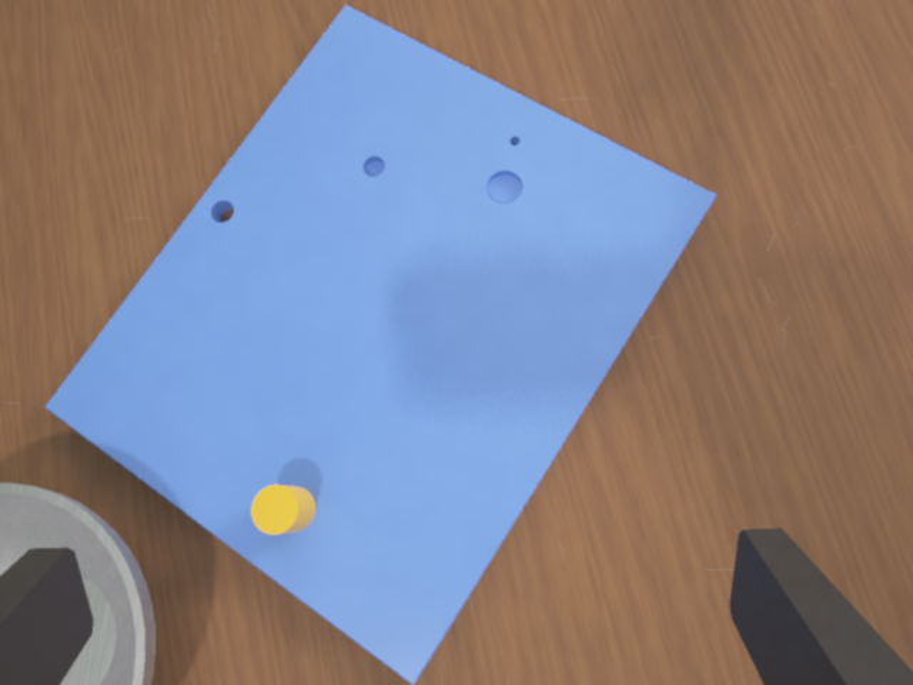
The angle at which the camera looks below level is 75°.
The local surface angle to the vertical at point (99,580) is 56°.
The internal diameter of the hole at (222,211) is 1 cm.
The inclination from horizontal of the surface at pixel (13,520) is 50°.
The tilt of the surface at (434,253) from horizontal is 0°.
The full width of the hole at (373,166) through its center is 1 cm.
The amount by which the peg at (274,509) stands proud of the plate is 2 cm.
